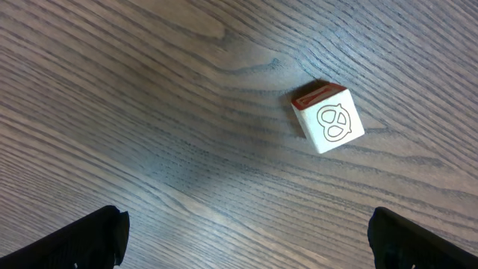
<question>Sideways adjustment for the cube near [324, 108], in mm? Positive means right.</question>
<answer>49</answer>
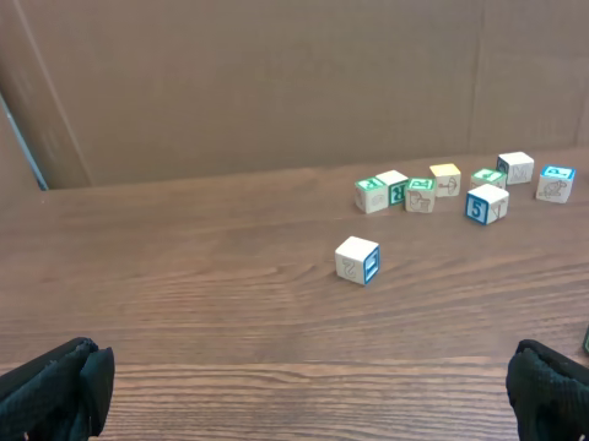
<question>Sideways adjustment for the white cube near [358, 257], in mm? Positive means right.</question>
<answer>56</answer>
